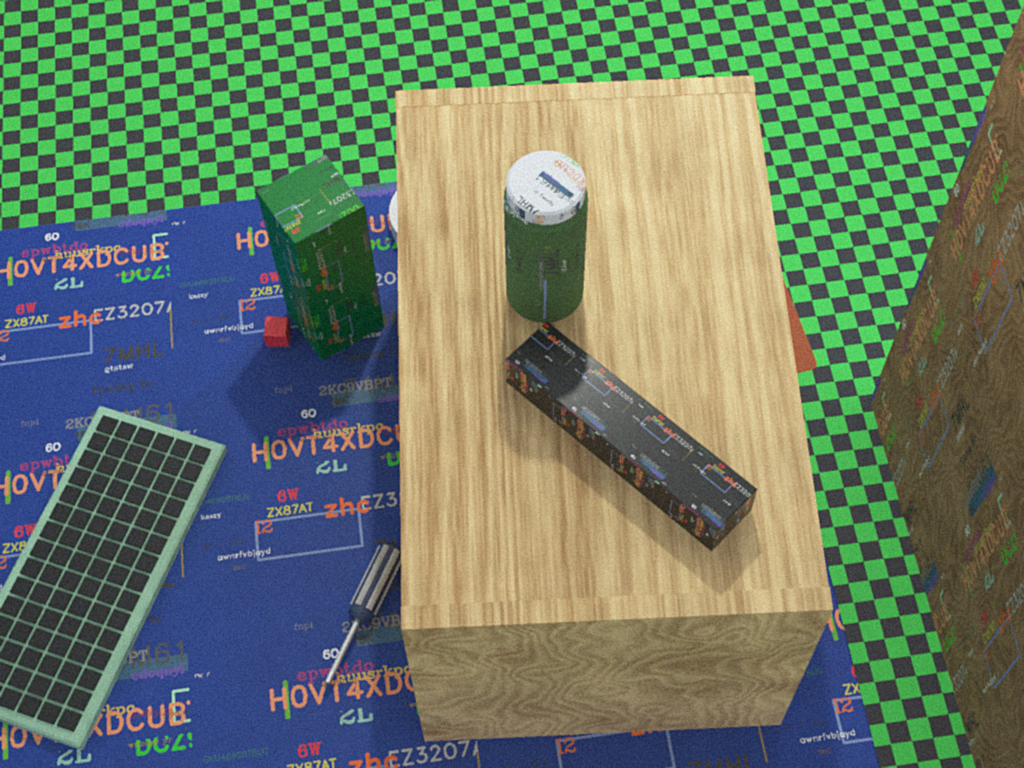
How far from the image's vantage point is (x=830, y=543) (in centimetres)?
216.6

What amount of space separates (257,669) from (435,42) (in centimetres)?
145.8

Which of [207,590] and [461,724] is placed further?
[207,590]

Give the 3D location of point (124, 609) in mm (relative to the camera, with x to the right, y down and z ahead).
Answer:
(-341, 199, 1404)

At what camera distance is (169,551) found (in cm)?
143.0

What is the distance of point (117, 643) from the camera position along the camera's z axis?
1.389 meters

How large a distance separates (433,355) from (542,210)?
0.173 metres

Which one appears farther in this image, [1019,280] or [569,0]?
[569,0]

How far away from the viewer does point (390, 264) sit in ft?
5.224

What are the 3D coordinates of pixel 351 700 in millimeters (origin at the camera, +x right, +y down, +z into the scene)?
(-139, 273, 1376)

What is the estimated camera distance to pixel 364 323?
5.023ft

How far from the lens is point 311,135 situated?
98.91 inches

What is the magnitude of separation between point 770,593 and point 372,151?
59.66 inches

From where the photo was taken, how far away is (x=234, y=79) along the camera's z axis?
8.428 feet

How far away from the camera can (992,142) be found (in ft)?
5.528

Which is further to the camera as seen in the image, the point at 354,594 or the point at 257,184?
the point at 257,184

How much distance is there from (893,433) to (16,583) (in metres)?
1.233

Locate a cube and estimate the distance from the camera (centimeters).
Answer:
(277, 331), 153.1 centimeters
